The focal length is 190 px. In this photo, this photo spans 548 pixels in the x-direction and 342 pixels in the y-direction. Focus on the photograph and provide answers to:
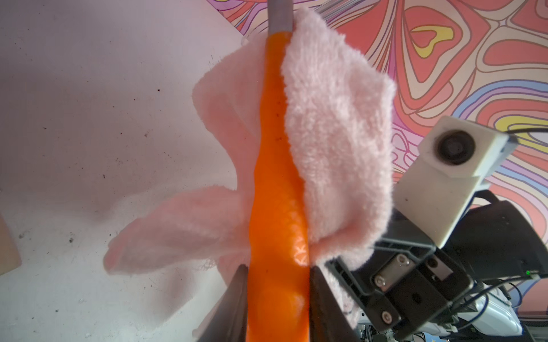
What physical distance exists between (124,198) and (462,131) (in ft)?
1.064

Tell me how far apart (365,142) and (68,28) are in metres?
0.335

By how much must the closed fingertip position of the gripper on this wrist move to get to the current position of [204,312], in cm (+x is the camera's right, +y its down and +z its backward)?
(-10.7, 15.5, -19.5)

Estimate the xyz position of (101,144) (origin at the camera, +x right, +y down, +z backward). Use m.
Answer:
(-0.201, -0.026, -0.221)

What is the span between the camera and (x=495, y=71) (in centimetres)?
51.3

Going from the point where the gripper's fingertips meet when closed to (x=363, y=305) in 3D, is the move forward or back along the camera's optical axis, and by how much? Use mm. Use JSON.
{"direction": "forward", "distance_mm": 42}

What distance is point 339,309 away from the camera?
67mm

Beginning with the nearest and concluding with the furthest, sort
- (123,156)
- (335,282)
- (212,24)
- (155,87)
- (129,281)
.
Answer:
(335,282)
(129,281)
(123,156)
(155,87)
(212,24)

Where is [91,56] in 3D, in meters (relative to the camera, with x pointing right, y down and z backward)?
(-0.222, -0.127, -0.231)

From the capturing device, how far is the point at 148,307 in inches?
8.93

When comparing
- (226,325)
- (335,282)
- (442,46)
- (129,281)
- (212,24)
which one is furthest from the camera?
(442,46)

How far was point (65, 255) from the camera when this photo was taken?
17.8cm

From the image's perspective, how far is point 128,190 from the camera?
0.774 ft

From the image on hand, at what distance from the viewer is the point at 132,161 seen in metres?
0.248

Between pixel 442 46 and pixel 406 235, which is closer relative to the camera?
pixel 406 235

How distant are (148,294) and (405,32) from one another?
0.855m

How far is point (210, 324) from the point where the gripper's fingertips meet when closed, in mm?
39

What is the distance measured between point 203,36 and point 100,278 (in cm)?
46.0

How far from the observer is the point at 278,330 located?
3.03 inches

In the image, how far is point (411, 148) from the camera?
1.996 ft

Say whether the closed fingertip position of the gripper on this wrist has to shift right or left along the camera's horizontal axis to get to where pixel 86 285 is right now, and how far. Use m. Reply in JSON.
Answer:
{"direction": "left", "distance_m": 0.183}

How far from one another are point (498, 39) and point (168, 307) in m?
0.917

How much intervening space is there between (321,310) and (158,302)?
0.849ft

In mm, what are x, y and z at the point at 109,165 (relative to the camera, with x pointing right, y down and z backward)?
(-194, -3, -224)

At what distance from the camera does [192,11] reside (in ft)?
1.399

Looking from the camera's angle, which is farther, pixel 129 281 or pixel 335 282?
pixel 129 281

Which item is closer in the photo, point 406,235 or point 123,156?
point 406,235
